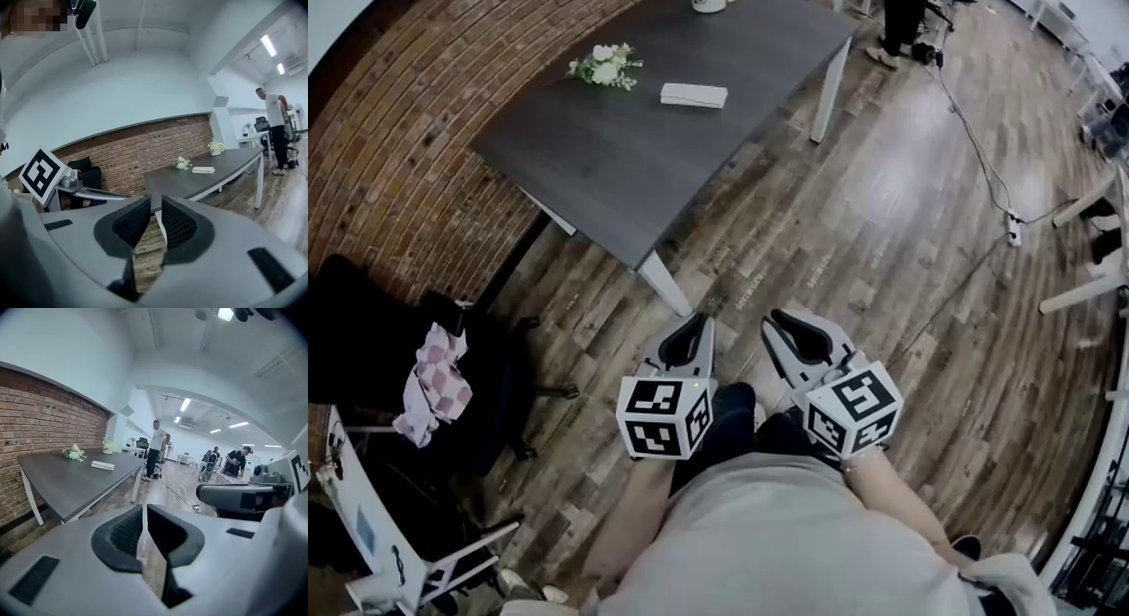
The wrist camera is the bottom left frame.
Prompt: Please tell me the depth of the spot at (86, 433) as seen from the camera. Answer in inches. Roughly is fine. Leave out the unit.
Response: 43

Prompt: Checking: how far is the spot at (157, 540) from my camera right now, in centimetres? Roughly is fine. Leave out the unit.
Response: 8

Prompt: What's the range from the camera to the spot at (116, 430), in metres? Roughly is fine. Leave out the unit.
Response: 1.60

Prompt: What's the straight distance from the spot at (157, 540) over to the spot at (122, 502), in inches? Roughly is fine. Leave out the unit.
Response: 56

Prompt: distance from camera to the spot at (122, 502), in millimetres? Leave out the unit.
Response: 1308

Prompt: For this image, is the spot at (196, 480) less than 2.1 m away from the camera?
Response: no

